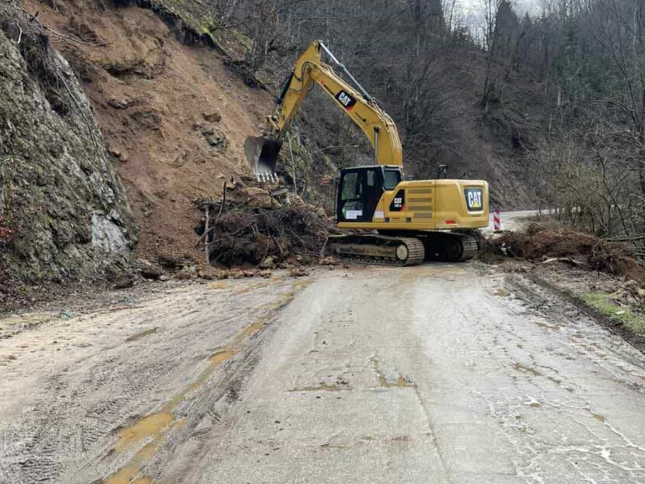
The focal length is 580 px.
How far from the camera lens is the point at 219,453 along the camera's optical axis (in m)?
3.91

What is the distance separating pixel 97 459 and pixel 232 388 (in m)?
1.54

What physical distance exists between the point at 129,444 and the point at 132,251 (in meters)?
9.55

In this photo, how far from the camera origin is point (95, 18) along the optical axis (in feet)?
59.5

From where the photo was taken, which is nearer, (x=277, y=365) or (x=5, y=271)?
(x=277, y=365)

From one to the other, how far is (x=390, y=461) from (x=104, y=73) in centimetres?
1614

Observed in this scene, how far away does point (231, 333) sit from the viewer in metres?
7.30

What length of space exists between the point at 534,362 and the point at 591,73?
50557mm

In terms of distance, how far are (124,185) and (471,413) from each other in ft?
40.6

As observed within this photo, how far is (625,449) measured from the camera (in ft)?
12.7

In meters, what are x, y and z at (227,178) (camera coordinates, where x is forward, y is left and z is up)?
(17.18, 2.80, 1.88)

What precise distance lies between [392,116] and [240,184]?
2558 centimetres

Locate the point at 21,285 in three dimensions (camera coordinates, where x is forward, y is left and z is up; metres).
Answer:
(9.30, 4.77, -0.69)

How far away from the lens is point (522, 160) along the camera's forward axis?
4713cm

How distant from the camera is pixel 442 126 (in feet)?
134

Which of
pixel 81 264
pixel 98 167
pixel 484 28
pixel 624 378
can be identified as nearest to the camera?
pixel 624 378

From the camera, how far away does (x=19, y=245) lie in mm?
9682

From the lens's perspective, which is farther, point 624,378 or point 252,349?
point 252,349

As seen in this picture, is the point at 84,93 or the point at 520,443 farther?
the point at 84,93

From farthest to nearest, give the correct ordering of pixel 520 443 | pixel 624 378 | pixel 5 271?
pixel 5 271
pixel 624 378
pixel 520 443

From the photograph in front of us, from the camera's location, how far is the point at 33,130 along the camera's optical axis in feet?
37.2

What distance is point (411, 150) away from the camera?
40.0m

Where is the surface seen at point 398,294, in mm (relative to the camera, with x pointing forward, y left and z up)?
(10173, -1340, -918)
